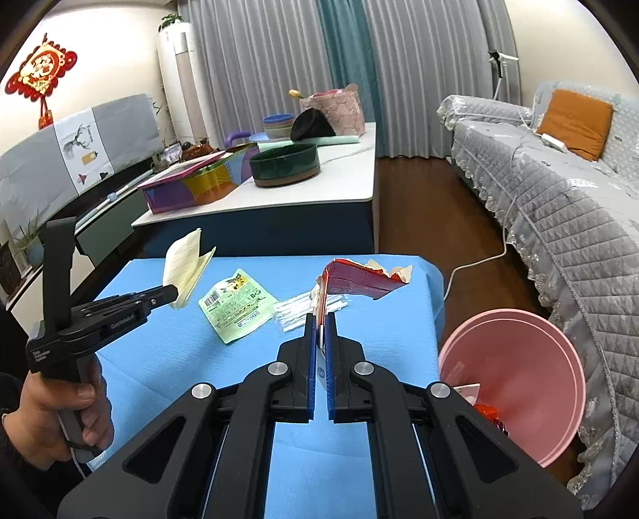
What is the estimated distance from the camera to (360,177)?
1.390ft

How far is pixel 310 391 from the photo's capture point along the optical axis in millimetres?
72

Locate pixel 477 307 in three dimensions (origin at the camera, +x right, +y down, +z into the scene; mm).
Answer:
(480, 139, 625)

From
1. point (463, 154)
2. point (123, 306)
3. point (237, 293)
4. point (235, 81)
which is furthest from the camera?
point (235, 81)

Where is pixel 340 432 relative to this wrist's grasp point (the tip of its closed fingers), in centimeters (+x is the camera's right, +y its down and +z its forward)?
(1.9, 12.4, 6.0)

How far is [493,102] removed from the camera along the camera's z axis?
1068 millimetres

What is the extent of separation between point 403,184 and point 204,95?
184.5 cm

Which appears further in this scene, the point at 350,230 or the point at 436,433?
the point at 350,230

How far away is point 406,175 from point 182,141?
5.985ft

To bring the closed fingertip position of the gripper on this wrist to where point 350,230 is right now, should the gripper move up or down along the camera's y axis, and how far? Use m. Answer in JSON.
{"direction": "up", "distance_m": 0.086}

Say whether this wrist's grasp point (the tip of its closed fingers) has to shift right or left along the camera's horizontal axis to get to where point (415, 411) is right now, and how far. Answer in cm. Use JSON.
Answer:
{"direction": "right", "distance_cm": 2.9}

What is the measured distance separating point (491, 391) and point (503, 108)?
1.714 meters

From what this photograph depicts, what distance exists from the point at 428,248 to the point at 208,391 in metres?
0.966

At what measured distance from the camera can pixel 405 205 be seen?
48.13 inches

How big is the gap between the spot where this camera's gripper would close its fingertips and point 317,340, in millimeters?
23

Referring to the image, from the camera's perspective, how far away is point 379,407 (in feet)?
0.195

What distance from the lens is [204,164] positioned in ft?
1.424

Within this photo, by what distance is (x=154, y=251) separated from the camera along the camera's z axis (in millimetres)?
525

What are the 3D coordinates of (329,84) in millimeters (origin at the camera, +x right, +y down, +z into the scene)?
(86, -1488, 1670)

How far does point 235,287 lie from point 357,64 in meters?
2.006

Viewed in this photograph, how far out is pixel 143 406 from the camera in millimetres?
217

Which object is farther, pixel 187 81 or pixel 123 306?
pixel 187 81

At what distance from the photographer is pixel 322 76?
1646 mm

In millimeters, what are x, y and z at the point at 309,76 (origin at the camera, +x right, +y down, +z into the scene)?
(-86, -1577, 1655)

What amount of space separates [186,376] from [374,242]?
1.127 feet

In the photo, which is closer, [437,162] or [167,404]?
[167,404]

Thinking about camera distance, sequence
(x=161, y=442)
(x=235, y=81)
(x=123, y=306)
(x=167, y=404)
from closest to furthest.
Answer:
(x=161, y=442)
(x=123, y=306)
(x=167, y=404)
(x=235, y=81)
